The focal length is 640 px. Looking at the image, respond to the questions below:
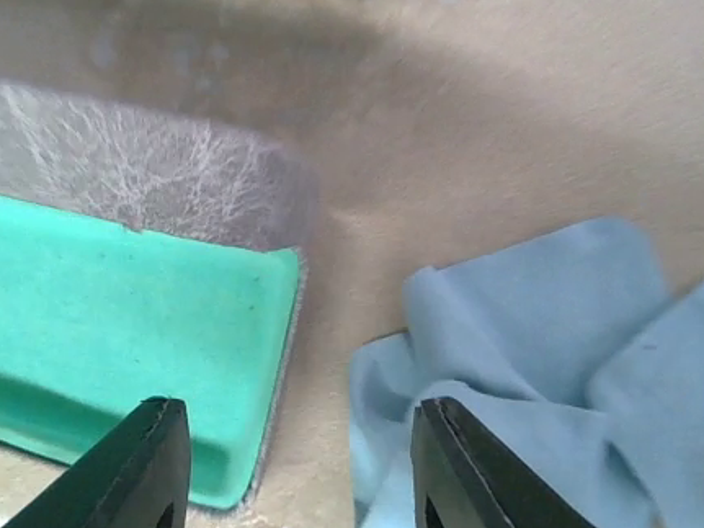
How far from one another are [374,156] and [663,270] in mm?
77

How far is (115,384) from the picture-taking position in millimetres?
166

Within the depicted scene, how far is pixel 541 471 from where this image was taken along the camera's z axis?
144 millimetres

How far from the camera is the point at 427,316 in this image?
0.157 meters

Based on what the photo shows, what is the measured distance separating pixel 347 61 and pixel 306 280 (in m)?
0.061

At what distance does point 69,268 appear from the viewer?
0.169 m

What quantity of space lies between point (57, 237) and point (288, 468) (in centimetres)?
8.7

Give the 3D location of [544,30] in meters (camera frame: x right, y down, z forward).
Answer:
(0.051, -0.063, 0.171)

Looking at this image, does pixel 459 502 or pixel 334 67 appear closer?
pixel 459 502

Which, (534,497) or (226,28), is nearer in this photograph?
(534,497)

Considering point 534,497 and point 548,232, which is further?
point 548,232

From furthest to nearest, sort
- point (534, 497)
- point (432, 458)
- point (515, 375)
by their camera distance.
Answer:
point (515, 375) → point (432, 458) → point (534, 497)

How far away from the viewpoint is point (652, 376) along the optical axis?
0.161m

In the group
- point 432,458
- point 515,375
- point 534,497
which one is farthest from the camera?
point 515,375

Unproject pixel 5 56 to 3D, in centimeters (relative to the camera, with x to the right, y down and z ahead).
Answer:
(-10.2, -6.1, 17.6)

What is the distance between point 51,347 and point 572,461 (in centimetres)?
13.1

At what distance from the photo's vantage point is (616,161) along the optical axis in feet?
0.548

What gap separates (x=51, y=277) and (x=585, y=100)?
15.0cm

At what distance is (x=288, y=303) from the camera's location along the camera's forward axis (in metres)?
0.165

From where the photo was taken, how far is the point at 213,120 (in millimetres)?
172

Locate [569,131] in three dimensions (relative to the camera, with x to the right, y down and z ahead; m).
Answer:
(0.056, -0.034, 0.168)

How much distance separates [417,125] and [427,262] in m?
0.037

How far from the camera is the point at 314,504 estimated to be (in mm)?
162
